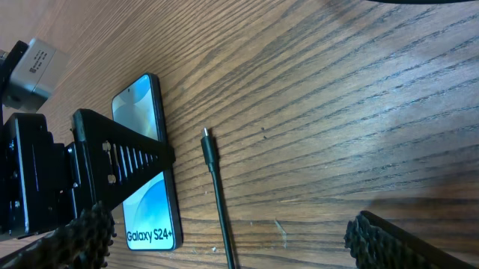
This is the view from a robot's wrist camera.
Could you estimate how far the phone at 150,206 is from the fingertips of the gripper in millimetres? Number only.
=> 142
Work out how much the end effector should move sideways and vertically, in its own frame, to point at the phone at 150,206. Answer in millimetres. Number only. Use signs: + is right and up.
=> [-76, -75]
